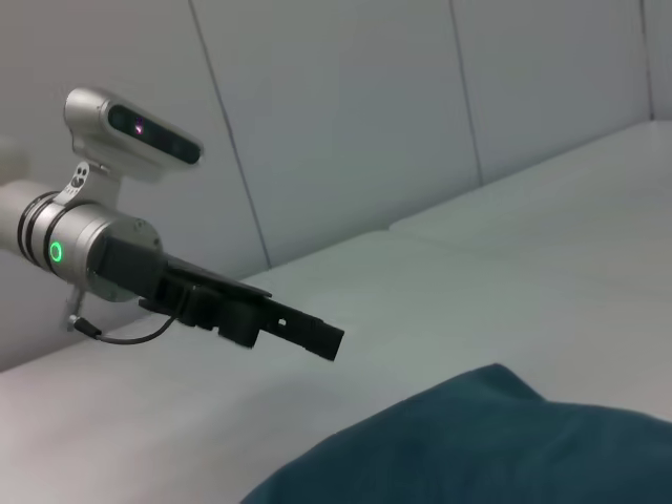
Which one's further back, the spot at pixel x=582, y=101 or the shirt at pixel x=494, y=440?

the spot at pixel x=582, y=101

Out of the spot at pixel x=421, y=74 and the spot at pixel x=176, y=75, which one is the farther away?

the spot at pixel x=421, y=74

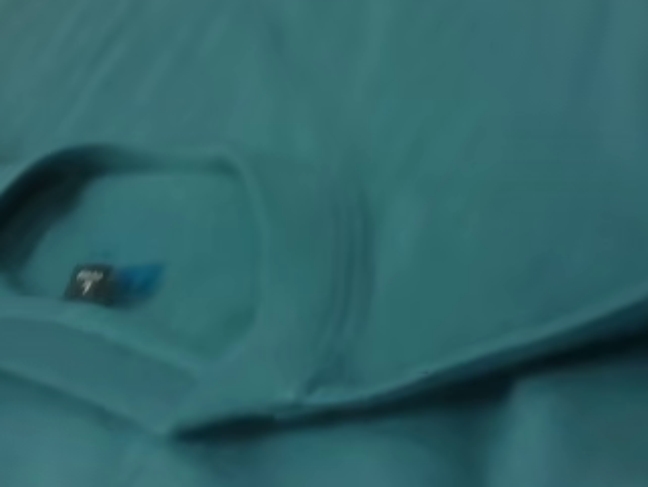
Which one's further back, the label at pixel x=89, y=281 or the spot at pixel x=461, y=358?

the label at pixel x=89, y=281

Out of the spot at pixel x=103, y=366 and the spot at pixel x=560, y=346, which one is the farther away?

the spot at pixel x=103, y=366

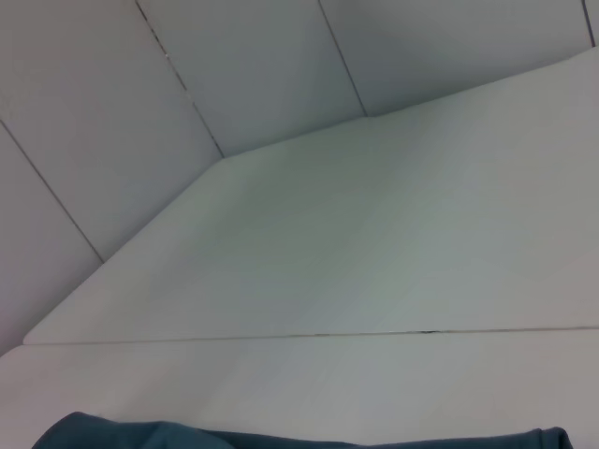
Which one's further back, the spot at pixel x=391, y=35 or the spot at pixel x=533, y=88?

the spot at pixel x=391, y=35

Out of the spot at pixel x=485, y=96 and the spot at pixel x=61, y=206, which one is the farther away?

the spot at pixel x=61, y=206

